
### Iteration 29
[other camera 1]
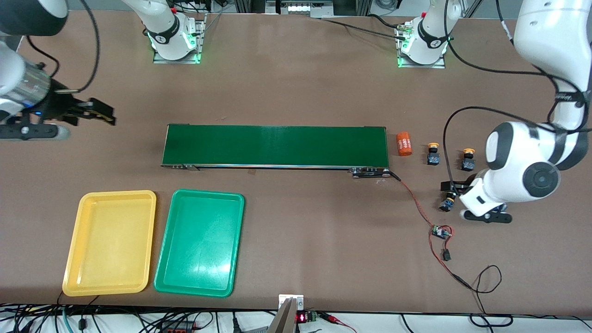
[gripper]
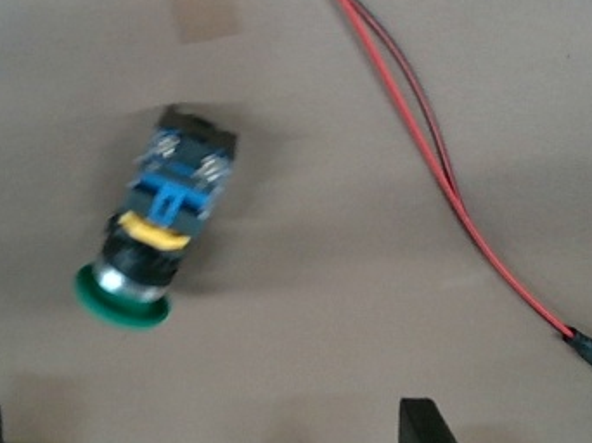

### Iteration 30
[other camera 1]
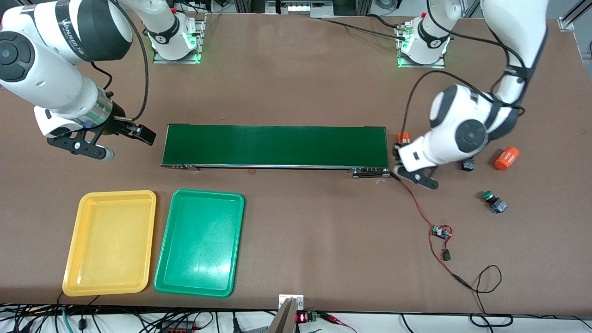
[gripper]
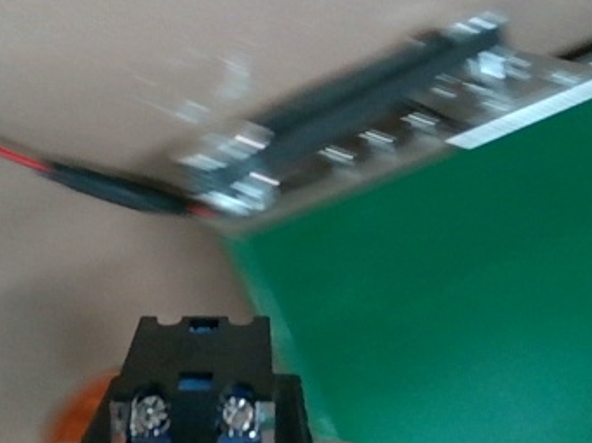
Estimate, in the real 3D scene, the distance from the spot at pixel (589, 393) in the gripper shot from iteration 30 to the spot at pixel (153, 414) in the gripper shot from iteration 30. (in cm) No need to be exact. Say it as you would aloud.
Twenty centimetres
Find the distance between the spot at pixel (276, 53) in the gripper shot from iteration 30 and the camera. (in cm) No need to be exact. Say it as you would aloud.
Twenty-six centimetres
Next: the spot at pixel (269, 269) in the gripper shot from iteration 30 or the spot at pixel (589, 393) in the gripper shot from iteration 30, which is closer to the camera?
The spot at pixel (269, 269) in the gripper shot from iteration 30
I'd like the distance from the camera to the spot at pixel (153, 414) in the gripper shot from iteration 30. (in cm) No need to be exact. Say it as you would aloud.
Twelve centimetres
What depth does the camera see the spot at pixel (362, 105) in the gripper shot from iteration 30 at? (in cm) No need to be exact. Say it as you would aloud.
Twenty-two centimetres
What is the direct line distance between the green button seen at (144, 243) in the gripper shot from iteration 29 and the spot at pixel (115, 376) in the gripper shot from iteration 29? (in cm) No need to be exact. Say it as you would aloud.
Nine centimetres
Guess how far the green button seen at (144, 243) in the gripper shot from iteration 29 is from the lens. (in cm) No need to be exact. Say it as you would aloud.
Twenty-four centimetres
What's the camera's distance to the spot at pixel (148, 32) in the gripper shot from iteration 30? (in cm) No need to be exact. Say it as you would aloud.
Twenty-five centimetres
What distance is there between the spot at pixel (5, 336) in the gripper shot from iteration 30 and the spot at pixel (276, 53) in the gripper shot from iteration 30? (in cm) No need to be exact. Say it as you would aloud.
Sixteen centimetres
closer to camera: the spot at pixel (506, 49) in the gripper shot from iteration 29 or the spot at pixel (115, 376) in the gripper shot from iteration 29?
The spot at pixel (506, 49) in the gripper shot from iteration 29
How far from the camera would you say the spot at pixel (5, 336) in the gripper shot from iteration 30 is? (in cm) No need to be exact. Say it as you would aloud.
Twenty-eight centimetres
